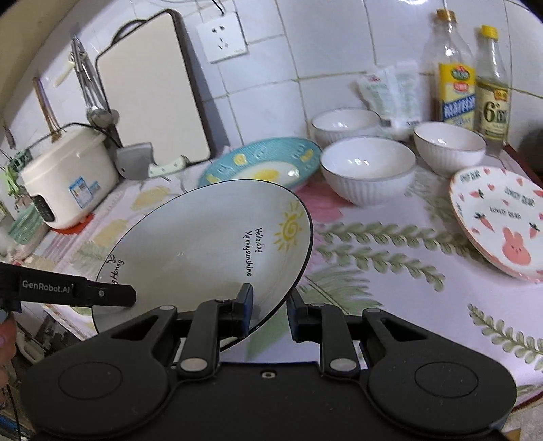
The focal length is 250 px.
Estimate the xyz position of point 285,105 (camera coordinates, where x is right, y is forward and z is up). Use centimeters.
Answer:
(3.5, 45.7, 26.1)

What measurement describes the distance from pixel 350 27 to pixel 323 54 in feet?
0.25

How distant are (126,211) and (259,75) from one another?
0.39m

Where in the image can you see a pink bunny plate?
(499, 217)

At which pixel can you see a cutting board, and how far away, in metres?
(153, 95), 0.458 metres

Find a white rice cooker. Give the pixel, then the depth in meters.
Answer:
(68, 176), 0.449 meters

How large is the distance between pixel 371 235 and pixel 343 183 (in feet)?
0.22

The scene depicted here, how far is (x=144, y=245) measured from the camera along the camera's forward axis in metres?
0.21

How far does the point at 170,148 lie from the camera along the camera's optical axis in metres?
0.53

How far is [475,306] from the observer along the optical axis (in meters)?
0.17

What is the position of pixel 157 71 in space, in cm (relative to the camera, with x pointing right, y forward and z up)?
(-23.6, 41.8, 35.2)

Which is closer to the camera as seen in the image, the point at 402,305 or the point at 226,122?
the point at 402,305

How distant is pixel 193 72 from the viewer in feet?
1.38

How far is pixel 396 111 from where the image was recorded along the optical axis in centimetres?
35.8

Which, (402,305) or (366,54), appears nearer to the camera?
(402,305)

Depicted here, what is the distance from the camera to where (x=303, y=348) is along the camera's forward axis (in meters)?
0.19

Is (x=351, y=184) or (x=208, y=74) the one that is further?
(x=208, y=74)

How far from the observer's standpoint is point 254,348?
0.671ft

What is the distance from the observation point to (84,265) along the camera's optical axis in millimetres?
376

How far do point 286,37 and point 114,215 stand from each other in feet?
1.64
